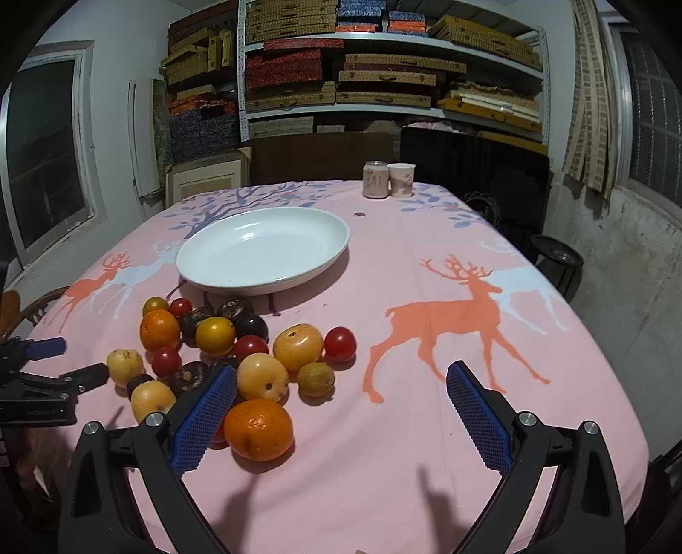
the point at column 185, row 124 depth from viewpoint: 1298 millimeters
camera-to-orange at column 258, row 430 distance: 135 millimeters
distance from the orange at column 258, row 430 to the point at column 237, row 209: 565 millimeters
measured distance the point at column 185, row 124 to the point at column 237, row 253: 1703 millimeters
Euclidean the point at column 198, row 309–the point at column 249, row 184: 1381 millimeters
